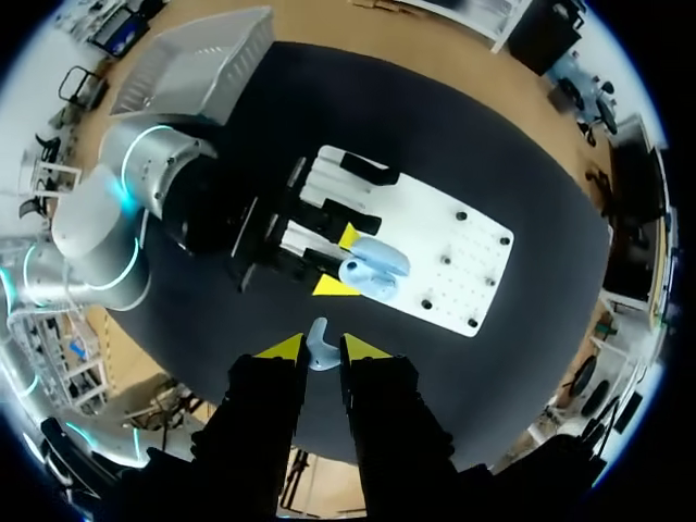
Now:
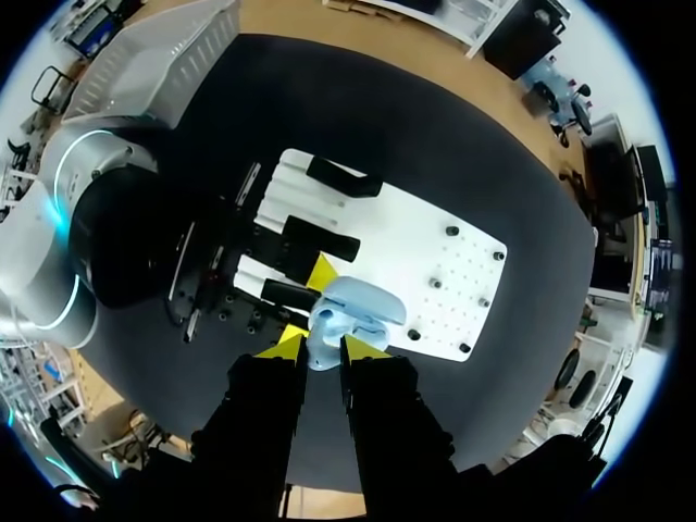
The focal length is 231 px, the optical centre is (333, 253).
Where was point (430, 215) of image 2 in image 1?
[441, 202]
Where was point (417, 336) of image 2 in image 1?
[429, 305]
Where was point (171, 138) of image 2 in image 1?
[221, 134]
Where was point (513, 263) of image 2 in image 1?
[520, 249]
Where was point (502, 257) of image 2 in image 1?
[509, 242]
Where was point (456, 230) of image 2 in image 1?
[464, 215]
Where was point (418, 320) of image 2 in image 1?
[430, 292]
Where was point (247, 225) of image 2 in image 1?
[295, 200]
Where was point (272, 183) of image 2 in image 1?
[312, 173]
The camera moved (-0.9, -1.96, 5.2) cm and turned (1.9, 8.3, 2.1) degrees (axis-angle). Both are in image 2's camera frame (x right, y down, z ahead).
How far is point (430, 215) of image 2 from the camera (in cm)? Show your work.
Same point in image 1: (441, 202)
Lens distortion: too large to triangulate
Estimated depth ≈ 23.1 cm
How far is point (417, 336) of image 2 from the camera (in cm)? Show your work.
Same point in image 1: (429, 305)
Lens distortion: too large to triangulate
Estimated depth ≈ 22.5 cm
